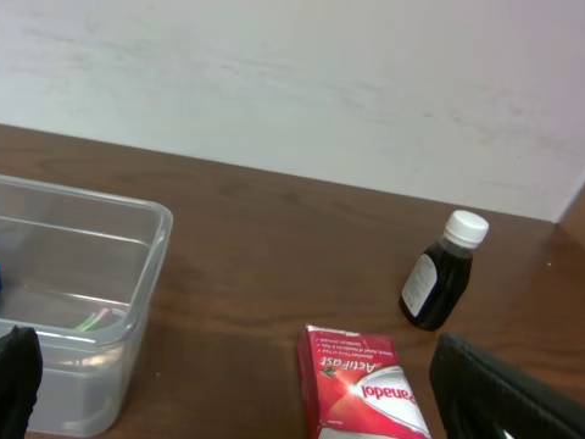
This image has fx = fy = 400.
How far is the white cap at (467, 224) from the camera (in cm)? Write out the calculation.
True size ≈ 2.9 cm
Edges: (458, 244), (473, 213)
Apparent size = √((473 - 458)² + (244 - 213)²) = 34 px
Distance = focal length × true size / apparent size = 400 × 2.9 / 34 = 34.1 cm
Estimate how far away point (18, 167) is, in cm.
49.1
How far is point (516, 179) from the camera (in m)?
0.614
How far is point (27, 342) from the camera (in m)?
0.091
